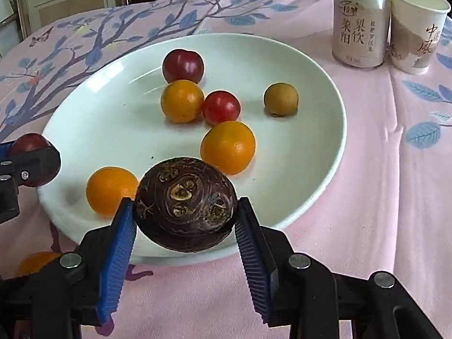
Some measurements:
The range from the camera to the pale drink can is 24.5 centimeters.
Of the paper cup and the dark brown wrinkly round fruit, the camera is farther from the paper cup.
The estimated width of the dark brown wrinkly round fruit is 3.9 centimeters.
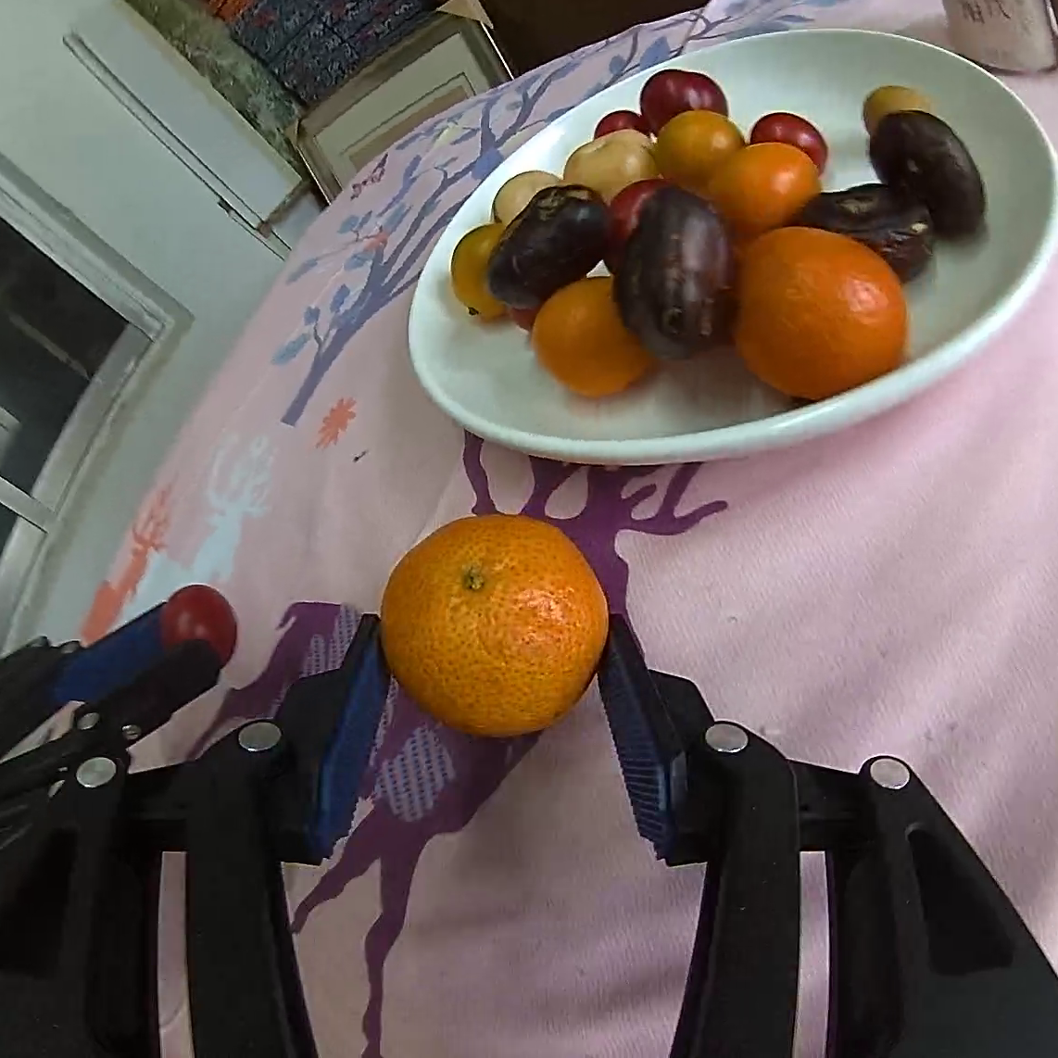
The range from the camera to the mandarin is 10.4 centimeters.
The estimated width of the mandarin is 4.5 centimeters.
